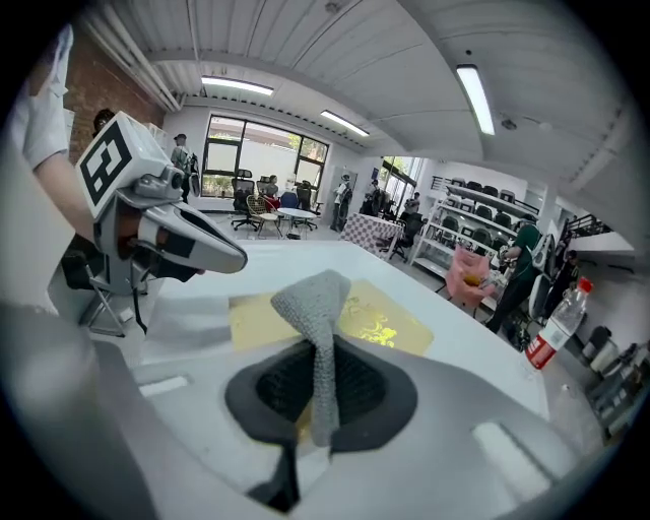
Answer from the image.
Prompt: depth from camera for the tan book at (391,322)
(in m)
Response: 0.194 m.

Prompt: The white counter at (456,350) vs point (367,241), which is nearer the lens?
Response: The white counter at (456,350).

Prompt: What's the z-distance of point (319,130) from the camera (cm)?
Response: 372.1 cm.

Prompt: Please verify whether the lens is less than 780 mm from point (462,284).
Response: No.

